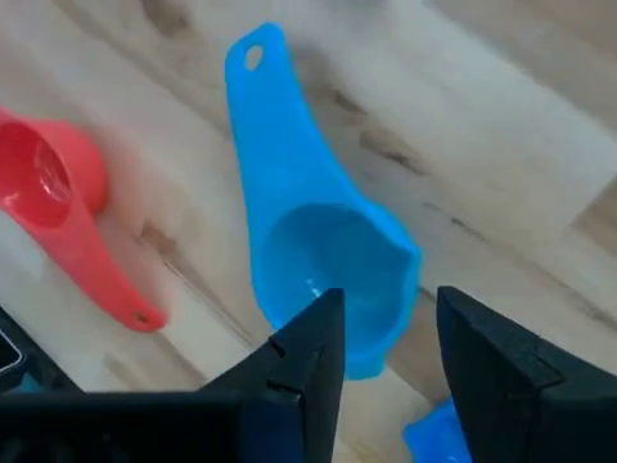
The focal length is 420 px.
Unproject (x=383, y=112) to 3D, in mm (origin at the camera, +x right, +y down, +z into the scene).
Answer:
(31, -48, 168)

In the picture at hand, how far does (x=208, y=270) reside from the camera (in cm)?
23.0

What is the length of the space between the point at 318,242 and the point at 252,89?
0.065 m

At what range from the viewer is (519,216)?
15.1 cm

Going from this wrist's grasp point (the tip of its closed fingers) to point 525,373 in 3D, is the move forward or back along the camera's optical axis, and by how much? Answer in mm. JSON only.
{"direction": "back", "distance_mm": 47}

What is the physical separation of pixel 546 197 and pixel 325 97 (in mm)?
97

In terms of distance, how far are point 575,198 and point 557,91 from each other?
0.039 metres

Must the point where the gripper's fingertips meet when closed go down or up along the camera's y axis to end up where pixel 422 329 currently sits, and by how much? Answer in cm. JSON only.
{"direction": "down", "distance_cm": 2.5}

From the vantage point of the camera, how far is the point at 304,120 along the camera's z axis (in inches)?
5.97

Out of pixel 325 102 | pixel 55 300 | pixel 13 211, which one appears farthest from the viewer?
pixel 55 300

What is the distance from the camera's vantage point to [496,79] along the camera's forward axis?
0.476 ft

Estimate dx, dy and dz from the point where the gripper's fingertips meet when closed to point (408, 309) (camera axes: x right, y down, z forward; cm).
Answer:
(1.5, 1.1, 5.0)

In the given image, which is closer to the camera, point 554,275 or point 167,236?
point 554,275

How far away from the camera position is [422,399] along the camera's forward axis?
0.187 metres

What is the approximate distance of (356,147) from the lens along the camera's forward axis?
0.176 m

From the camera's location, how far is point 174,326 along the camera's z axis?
0.826 feet

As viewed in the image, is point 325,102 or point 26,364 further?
point 26,364

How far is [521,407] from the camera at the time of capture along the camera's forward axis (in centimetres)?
6.1

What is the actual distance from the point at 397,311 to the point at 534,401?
0.333 ft

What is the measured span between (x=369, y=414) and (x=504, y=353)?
153 mm

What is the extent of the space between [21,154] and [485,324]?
25.9cm

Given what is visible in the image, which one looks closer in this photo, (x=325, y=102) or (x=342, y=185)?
(x=342, y=185)

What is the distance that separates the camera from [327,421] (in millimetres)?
77

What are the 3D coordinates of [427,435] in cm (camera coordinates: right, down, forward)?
(4.9, 8.4, 16.7)

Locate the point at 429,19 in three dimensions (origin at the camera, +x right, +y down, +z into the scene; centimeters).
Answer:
(4.6, -7.9, 15.2)

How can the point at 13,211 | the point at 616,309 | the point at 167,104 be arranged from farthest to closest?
1. the point at 13,211
2. the point at 167,104
3. the point at 616,309

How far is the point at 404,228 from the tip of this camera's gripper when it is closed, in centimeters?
7.2
